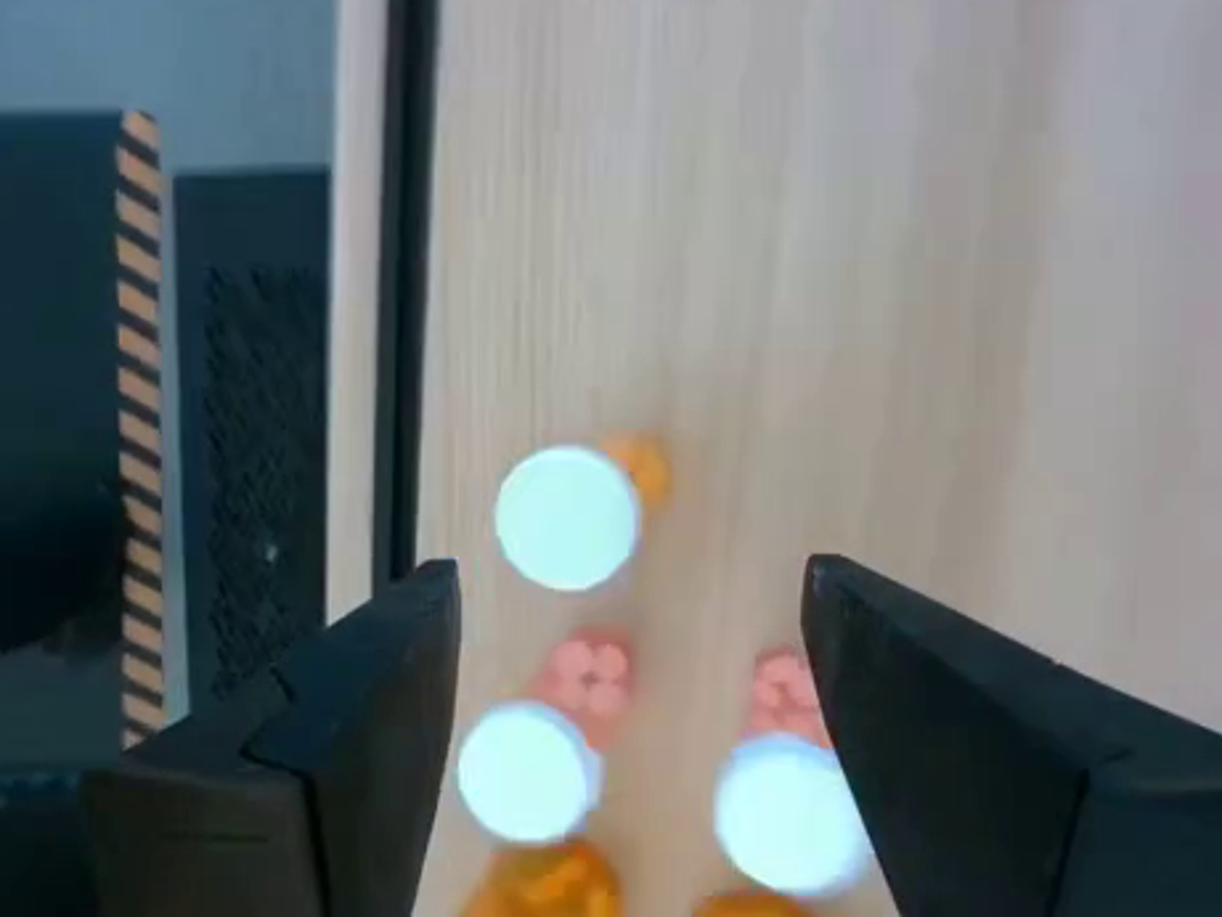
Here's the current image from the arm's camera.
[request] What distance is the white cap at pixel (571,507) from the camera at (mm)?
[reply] 160
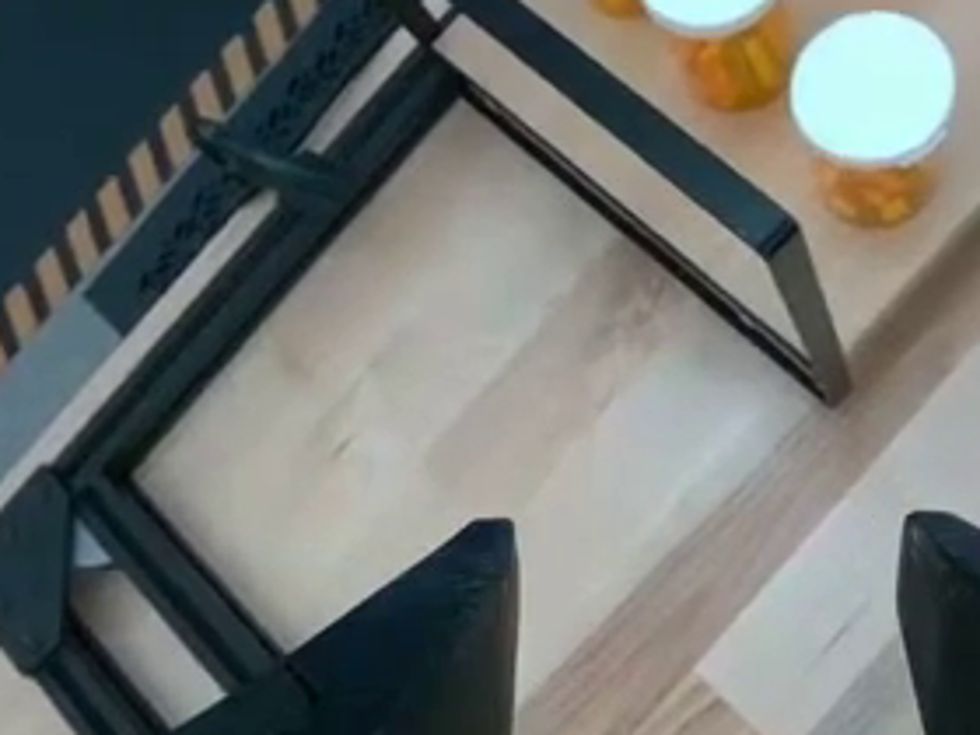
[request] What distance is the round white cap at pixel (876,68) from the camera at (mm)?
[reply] 316
